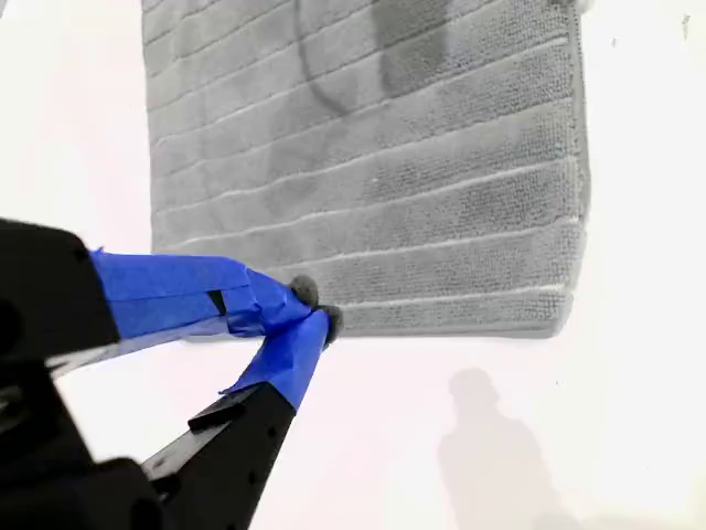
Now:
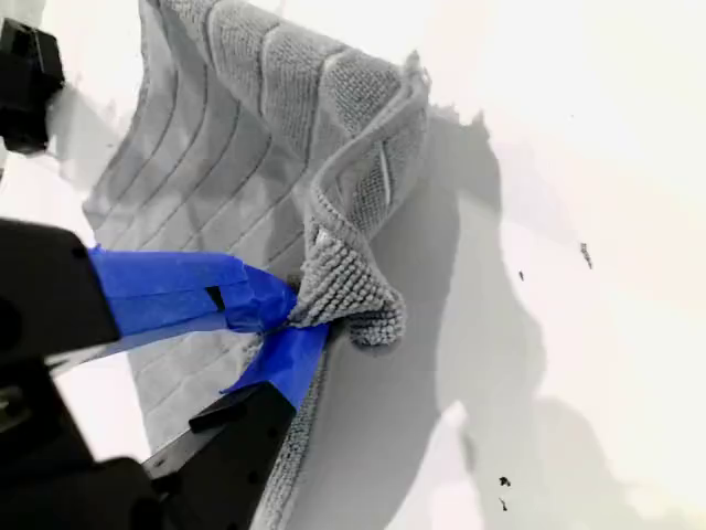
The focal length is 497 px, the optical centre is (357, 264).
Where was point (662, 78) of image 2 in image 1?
out of view
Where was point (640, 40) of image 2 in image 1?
out of view
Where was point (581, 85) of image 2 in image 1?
out of view
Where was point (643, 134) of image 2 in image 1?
out of view
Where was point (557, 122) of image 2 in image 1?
out of view
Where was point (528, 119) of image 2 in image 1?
out of view
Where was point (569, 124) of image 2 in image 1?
out of view
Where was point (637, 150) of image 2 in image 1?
out of view
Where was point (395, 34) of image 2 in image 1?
out of view
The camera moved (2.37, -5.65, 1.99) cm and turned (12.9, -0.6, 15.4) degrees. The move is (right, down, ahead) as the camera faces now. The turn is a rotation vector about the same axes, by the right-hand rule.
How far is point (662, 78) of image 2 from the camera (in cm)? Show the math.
Same point in image 1: out of view, so can't triangulate
Depth by eye ≈ 14.7 cm
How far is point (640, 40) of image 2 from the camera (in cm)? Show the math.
Same point in image 1: out of view, so can't triangulate
Depth by eye ≈ 15.1 cm
